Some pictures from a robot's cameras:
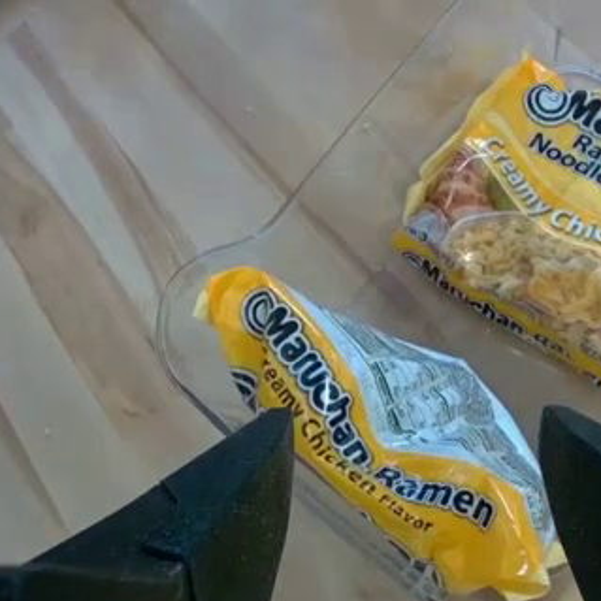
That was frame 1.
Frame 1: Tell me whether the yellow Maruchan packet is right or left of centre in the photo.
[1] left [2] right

2

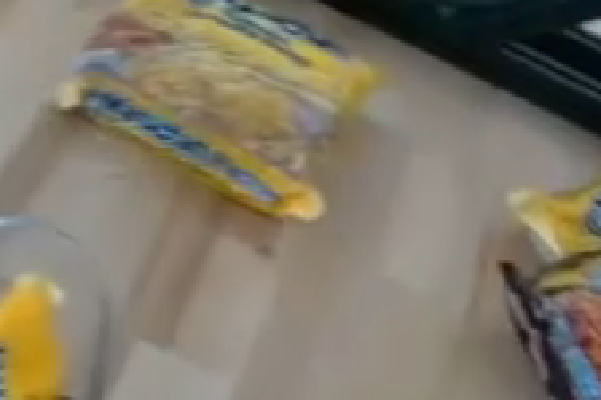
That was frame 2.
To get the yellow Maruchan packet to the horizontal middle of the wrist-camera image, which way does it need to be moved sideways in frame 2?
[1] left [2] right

2

